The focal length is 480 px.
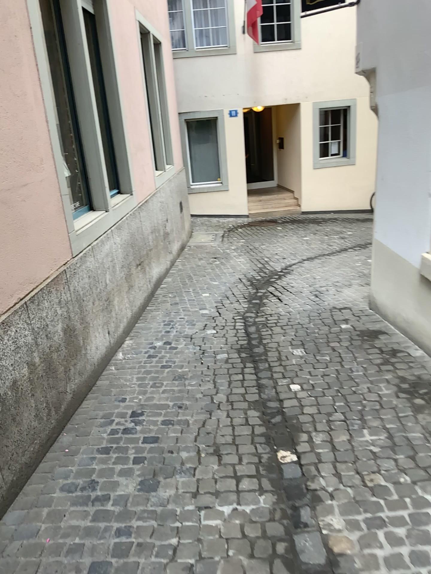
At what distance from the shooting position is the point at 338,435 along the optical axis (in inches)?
108

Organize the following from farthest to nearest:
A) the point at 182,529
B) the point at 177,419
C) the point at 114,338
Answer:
the point at 114,338
the point at 177,419
the point at 182,529

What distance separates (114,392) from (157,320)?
155 centimetres

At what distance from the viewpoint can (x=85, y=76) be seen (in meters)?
4.06

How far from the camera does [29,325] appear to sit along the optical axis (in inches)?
106

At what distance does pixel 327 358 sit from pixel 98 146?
2732mm

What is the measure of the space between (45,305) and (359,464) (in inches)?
78.3

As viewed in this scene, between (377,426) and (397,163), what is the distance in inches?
83.5

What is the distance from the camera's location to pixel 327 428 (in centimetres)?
282

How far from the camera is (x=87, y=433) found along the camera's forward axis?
294cm

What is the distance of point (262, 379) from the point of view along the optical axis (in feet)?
11.7

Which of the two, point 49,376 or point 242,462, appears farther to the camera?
point 49,376

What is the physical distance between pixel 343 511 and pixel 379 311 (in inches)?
109

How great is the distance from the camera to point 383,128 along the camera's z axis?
3963mm

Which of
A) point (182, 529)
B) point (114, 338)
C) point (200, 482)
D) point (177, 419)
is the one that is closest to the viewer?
point (182, 529)

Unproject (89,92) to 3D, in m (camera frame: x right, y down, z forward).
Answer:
(-1.07, -1.62, 4.11)

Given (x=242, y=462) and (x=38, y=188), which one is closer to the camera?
(x=242, y=462)

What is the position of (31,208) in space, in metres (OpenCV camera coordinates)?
(-1.09, -0.43, 2.84)

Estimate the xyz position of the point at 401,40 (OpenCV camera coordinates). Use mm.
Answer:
(1397, -1795, 3564)

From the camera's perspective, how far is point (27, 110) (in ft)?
9.02

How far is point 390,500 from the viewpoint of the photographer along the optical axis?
218 centimetres

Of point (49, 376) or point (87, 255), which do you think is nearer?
point (49, 376)

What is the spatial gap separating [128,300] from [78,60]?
86.8 inches
